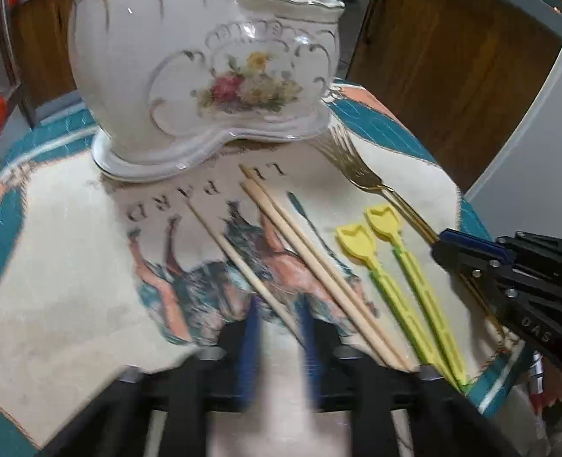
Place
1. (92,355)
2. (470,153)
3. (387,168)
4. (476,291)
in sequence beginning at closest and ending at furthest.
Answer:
(92,355) → (476,291) → (387,168) → (470,153)

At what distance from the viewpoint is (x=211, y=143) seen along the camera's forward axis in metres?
0.16

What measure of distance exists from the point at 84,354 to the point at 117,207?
0.10 meters

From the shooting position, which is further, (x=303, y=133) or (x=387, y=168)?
(x=387, y=168)

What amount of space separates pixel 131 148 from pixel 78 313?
0.10m

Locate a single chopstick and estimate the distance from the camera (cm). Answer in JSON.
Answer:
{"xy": [234, 254], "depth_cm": 14.6}

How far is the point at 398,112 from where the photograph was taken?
0.52m

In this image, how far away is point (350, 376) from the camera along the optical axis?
7.0 cm

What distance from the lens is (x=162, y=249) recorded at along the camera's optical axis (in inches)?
5.52

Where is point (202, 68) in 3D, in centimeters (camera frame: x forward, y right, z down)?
(11.0, -3.8, -7.9)

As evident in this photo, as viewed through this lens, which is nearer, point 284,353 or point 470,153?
point 284,353

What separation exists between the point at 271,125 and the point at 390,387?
0.543 ft

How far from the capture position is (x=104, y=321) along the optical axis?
0.11 meters

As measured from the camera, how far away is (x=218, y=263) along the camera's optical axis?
14.1 centimetres

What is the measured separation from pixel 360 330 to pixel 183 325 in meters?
0.09

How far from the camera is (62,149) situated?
164 millimetres

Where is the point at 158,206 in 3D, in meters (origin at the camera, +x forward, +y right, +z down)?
(0.156, -0.077, -0.014)

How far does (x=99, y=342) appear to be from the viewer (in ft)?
0.34
